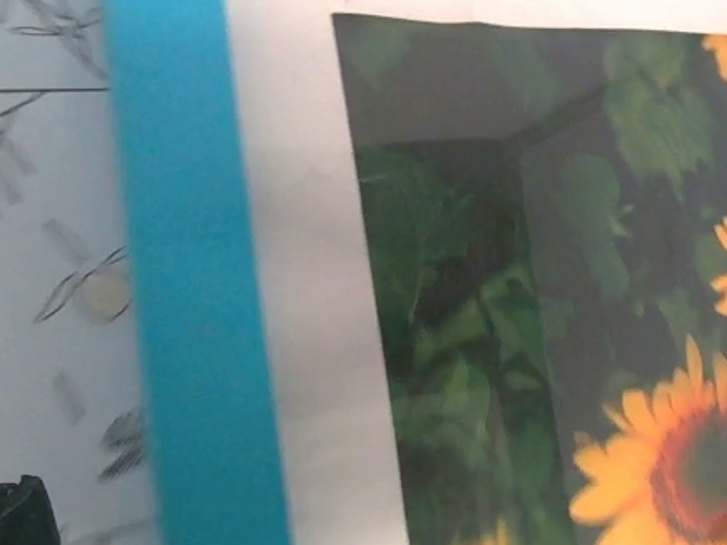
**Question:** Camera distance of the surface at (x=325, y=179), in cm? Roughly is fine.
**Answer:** 15

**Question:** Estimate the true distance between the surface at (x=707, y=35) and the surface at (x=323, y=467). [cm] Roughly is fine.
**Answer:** 15

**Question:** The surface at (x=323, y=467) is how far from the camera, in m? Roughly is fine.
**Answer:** 0.14

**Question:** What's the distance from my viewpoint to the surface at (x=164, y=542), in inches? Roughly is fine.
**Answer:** 5

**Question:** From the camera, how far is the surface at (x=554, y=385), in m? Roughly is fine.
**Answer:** 0.15

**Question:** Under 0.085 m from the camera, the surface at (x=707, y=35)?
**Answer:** No.

